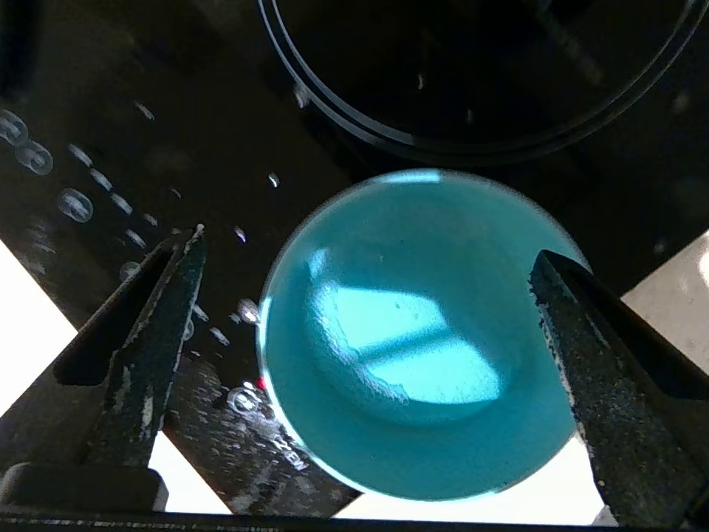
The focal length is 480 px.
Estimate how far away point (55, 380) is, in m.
0.076
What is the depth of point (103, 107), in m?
0.223
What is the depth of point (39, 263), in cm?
23.9
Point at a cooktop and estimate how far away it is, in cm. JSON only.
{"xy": [144, 89], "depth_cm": 21.9}
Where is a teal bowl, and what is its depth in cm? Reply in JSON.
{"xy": [418, 333], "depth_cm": 20.8}
